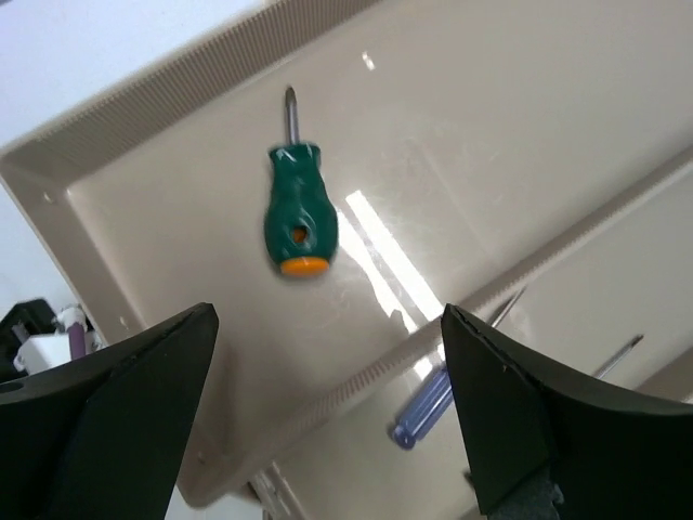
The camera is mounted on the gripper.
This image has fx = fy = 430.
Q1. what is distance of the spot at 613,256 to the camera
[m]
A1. The spot at 613,256 sits about 0.278 m away.

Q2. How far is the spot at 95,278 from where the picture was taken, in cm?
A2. Roughly 19.0 cm from the viewpoint.

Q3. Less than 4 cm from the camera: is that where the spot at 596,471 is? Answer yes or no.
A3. no

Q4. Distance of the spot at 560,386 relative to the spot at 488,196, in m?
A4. It comes to 0.148 m.

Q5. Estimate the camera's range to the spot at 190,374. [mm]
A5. Its depth is about 126 mm.

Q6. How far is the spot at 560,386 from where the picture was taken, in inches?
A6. Around 3.1 in.

